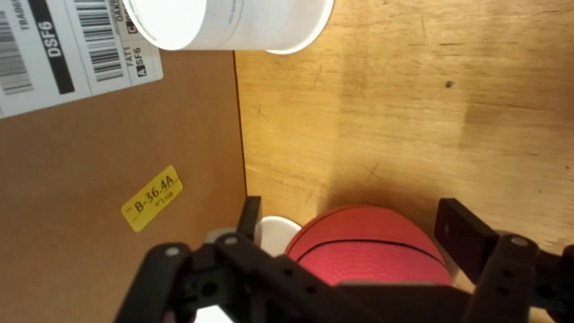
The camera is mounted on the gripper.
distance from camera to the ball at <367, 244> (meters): 0.189
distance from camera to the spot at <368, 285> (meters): 0.096
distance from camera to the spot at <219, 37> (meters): 0.172
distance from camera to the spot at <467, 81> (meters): 0.201
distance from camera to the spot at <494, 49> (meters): 0.188
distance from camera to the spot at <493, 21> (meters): 0.183
